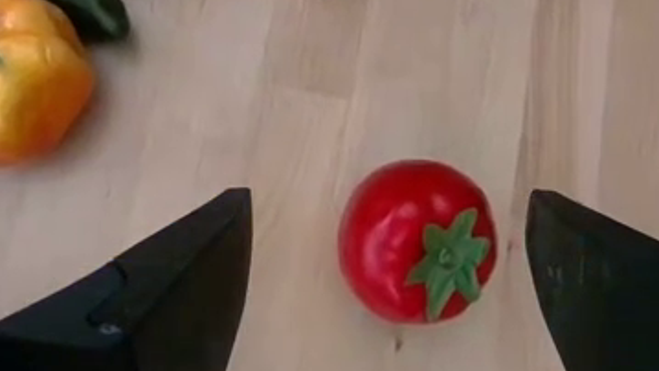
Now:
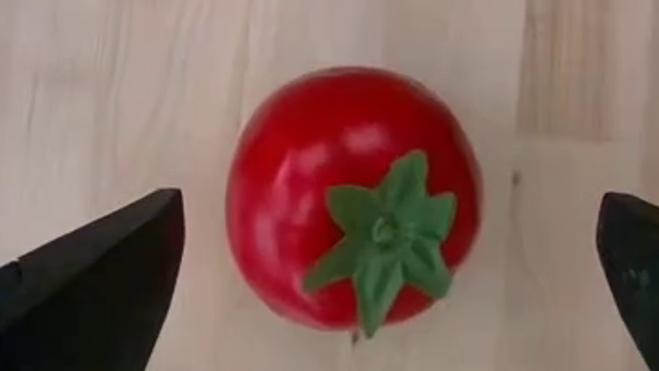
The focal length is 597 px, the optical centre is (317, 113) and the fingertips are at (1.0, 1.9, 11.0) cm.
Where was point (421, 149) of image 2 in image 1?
[474, 207]
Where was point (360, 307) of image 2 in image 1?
[429, 302]
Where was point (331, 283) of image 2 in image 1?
[414, 284]
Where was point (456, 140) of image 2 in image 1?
[487, 208]
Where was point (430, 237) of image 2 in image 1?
[471, 263]
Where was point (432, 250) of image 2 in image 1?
[471, 272]
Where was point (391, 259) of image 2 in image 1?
[449, 274]
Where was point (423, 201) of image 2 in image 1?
[468, 240]
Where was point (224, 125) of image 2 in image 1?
[325, 188]
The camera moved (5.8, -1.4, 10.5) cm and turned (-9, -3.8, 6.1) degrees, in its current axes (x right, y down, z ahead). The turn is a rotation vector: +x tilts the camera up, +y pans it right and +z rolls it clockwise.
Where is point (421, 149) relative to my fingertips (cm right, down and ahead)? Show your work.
In image 1: (474, 207)
Lens distortion: small
With the camera's turn undone = (474, 207) rotated by (9, 3.8, -6.1) degrees = (520, 94)
Disparity in x = 520 − 421 = 99 px
Pixels from centre = 520 − 317 = 203 px
Depth = (focal length × move right − pixels from centre × move ahead) / disparity = (597 × 5.8 − 203 × 10.5) / 99 = (3462.6 − 2131.5) / 99 = 1331.1 / 99 = 13.4 cm
Right of the camera = (x − centre x) × depth / focal length = (421 − 317) × 13.4 / 597 = 2.3 cm
Down from the camera = (y − centre y) × depth / focal length = (149 − 113) × 13.4 / 597 = 0.8 cm
Offset = (right, down, depth) − fingertips = (2.3, 0.8, 13.4) − (1.0, 1.9, 11.0) = (1.3, -1.1, 2.4) cm
Between the fingers? no
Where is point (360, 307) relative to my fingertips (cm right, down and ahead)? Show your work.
In image 1: (429, 302)
Lens distortion: small
With the camera's turn undone = (429, 302) rotated by (9, 3.8, -6.1) degrees = (480, 191)
Disparity in x = 480 − 360 = 120 px
Pixels from centre = 480 − 317 = 163 px
Depth = (focal length × move right − pixels from centre × move ahead) / disparity = (597 × 5.8 − 163 × 10.5) / 120 = (3462.6 − 1711.5) / 120 = 1751.1 / 120 = 14.6 cm
Right of the camera = (x − centre x) × depth / focal length = (360 − 317) × 14.6 / 597 = 1.1 cm
Down from the camera = (y − centre y) × depth / focal length = (307 − 113) × 14.6 / 597 = 4.7 cm
Offset = (right, down, depth) − fingertips = (1.1, 4.7, 14.6) − (1.0, 1.9, 11.0) = (0.1, 2.8, 3.6) cm
Between the fingers? no
